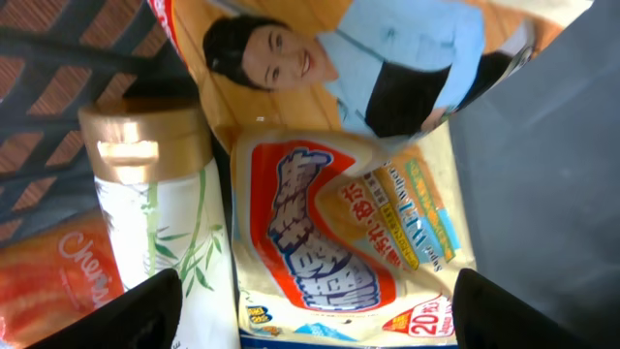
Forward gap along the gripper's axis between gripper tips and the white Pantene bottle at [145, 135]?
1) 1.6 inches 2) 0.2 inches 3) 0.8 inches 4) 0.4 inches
1

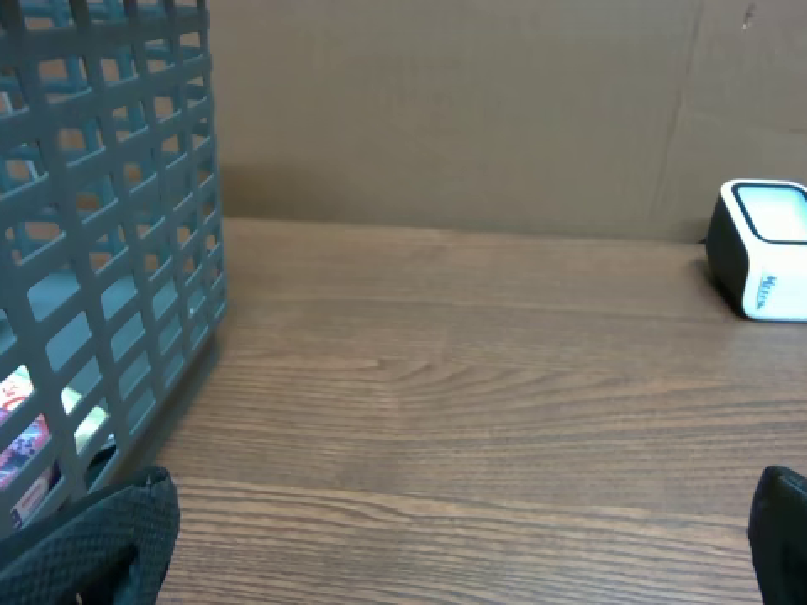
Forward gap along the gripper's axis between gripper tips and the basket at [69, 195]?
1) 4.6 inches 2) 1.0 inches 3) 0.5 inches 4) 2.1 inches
1

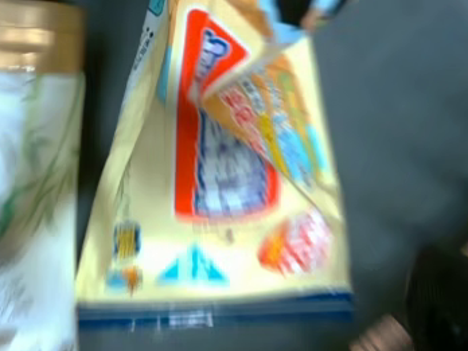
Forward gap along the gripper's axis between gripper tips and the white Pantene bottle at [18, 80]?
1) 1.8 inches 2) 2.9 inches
2

